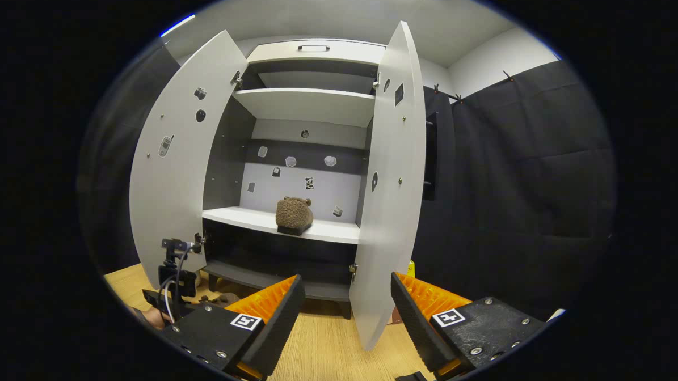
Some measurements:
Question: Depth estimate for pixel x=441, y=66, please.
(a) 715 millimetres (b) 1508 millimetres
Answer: (b)

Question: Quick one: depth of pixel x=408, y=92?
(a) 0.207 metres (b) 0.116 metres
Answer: (a)

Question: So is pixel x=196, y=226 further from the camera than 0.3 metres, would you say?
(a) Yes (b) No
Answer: (a)

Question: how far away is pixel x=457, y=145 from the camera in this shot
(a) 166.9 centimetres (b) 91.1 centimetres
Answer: (b)

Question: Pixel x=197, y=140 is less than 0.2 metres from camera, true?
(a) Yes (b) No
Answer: (b)

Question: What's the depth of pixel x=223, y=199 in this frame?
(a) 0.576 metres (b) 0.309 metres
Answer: (a)

